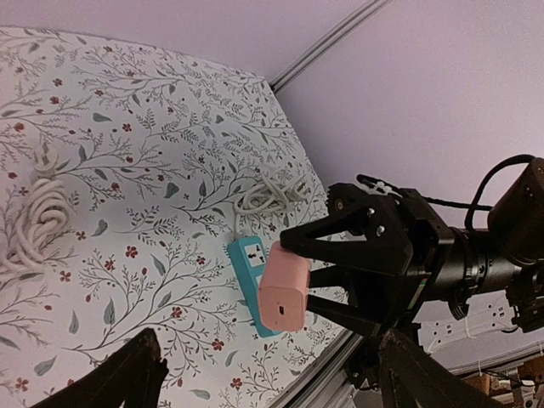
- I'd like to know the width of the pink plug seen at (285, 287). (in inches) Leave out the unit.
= 1.1
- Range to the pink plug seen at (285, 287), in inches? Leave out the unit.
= 6.1
